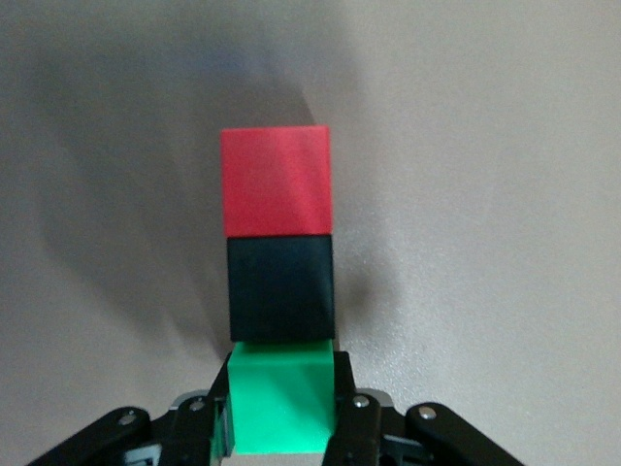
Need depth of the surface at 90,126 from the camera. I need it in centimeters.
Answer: 15.3 cm
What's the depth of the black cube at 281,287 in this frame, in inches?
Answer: 4.8 in
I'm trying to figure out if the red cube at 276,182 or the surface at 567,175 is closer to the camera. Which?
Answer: the red cube at 276,182
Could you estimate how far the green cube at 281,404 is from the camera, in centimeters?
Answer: 11.8 cm
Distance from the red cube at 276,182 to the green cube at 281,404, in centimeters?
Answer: 7.0 cm
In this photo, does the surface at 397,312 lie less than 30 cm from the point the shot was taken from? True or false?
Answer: true
